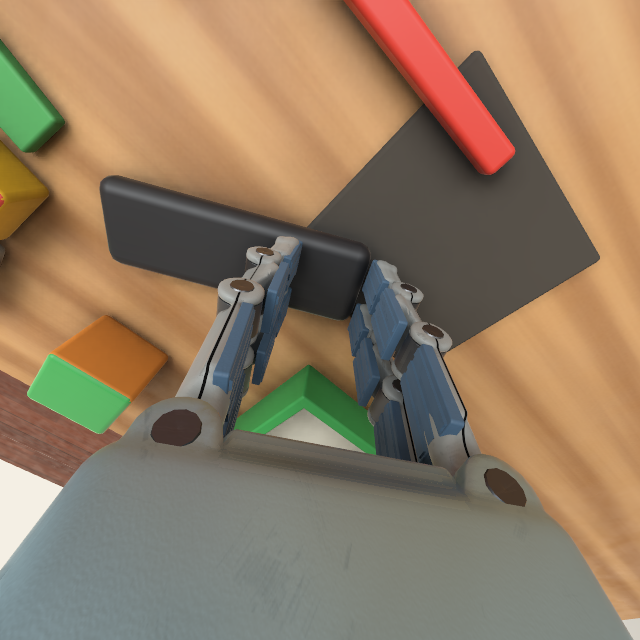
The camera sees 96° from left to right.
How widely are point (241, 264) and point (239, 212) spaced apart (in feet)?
0.090

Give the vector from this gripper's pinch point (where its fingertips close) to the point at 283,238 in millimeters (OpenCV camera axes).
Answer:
(-21, -33, -5)

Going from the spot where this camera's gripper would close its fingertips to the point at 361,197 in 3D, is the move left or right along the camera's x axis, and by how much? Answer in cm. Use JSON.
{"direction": "right", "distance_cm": 2.0}

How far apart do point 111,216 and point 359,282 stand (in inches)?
5.46

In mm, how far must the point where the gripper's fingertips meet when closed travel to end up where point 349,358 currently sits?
79

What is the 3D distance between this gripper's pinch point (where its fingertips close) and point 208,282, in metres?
0.073

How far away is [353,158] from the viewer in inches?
5.82

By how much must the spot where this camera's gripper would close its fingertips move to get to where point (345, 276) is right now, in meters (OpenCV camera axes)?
(0.011, -0.016, 0.010)

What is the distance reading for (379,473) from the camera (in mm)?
54

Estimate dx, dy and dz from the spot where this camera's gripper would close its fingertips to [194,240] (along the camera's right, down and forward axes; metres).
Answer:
(-0.071, -0.036, 0.008)

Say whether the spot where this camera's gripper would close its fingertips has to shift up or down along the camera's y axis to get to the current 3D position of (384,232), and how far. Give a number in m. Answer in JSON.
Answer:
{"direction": "up", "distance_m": 0.042}

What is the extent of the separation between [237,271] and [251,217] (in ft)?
0.102

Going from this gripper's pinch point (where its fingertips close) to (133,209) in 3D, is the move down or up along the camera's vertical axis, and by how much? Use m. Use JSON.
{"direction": "up", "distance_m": 0.050}

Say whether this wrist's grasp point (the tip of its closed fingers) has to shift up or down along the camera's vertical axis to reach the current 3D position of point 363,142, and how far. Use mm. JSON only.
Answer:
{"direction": "up", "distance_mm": 81}

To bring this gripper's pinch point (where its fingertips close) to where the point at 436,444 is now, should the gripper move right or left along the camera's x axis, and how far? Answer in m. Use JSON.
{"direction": "right", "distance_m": 0.026}

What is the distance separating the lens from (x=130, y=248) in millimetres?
163

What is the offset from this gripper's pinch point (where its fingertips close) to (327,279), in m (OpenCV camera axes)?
(0.001, -0.015, 0.012)

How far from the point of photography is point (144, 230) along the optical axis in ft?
0.513

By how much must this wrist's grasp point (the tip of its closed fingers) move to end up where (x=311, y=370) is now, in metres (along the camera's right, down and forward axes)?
(-0.009, 0.046, 0.068)

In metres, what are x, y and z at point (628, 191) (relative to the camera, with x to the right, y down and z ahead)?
(0.156, -0.065, 0.146)
